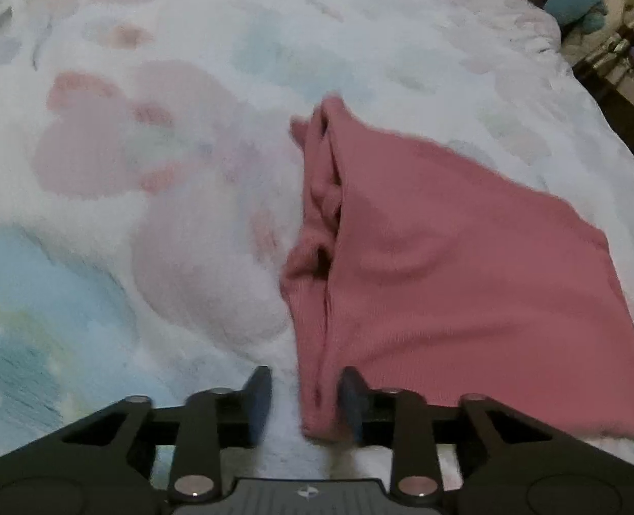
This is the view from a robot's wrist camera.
What's the straight distance from the floral blanket at (111,189) over to the pink garment at (448,271)? In cm, please.
Answer:
21.1 cm
Which is farther from the spot the photo was taken from, the floral blanket at (111,189) or the point at (474,143)?
Answer:
the point at (474,143)
Is the pink garment at (448,271) less than 50 cm away from where the picture was taken? Return a boolean.
Answer:
true
How far is the point at (424,166) away from the point at (141,320)? In cm, please.
Answer:
23.3 cm
What distance is there between the point at (431,423) and the point at (272,260)? In cm, please.
Answer:
13.8 cm
How far is the point at (620,223) located from the point at (474,143)? In cm, please.
Answer:
34.6 cm
Estimate the camera's range to the point at (272,260). In cm, please.
Answer:
20.7 cm
14 cm — is the point at (431,423) closer than that to the camera? Return a boolean.
Answer:
true
